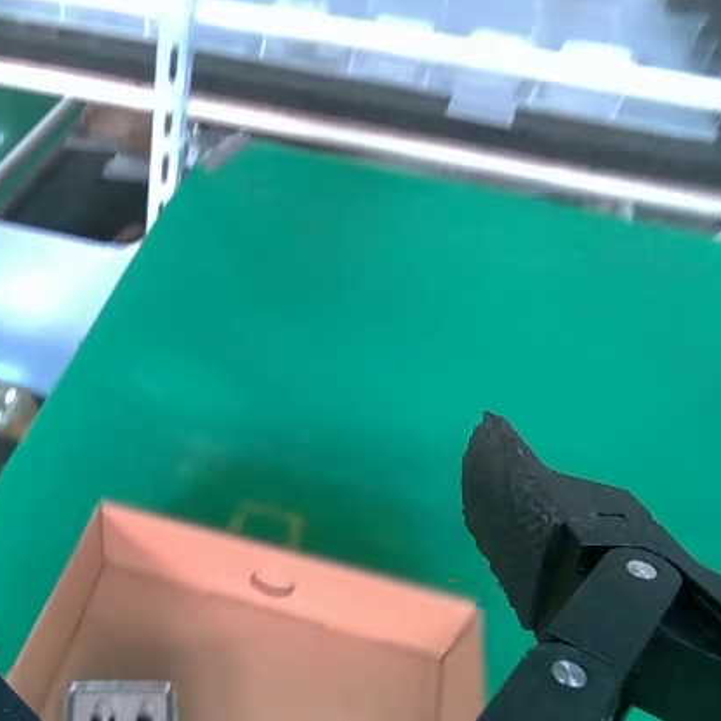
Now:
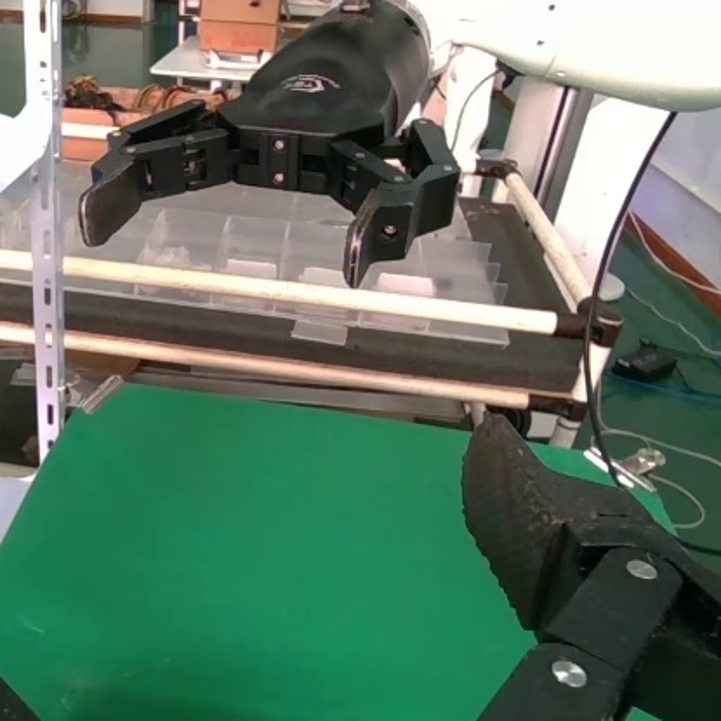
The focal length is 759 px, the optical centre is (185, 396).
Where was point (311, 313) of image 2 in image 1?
[473, 84]
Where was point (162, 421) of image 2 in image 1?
[297, 183]
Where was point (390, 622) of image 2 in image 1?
[573, 423]
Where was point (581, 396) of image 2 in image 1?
out of view
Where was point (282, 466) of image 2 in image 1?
[441, 243]
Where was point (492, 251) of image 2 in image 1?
[704, 27]
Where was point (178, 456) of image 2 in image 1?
[316, 221]
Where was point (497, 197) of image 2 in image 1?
out of view
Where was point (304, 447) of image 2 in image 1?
[468, 225]
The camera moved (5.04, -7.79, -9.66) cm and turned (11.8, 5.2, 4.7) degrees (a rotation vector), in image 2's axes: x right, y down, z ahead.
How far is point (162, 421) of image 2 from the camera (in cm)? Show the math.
Match in image 1: (297, 183)
Lens distortion: small
With the camera's turn undone = (297, 183) rotated by (-11.8, -5.2, -4.7) degrees = (214, 340)
Parallax in y = 340 − 421 = -81 px
Pixels from centre = 340 − 396 = -56 px
Depth = (focal length × move down − pixels from centre × move ahead) ÷ parallax = (759 × (-7.79) − (-56) × (-9.66)) ÷ (-81) = (-5912.61 − 540.96) ÷ (-81) = -6453.57 ÷ (-81) = 79.7 cm
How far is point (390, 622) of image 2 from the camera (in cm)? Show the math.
Match in image 1: (573, 423)
Lens distortion: small
With the camera's turn undone = (573, 423) rotated by (-11.8, -5.2, -4.7) degrees = (505, 549)
Parallax in x = 505 − 390 = 115 px
Pixels from centre = 505 − 185 = 320 px
Depth = (focal length × move right − pixels from centre × move ahead) ÷ parallax = (759 × 5.04 − 320 × (-9.66)) ÷ 115 = (3825.36 − (-3091.2)) ÷ 115 = 6916.56 ÷ 115 = 60.1 cm
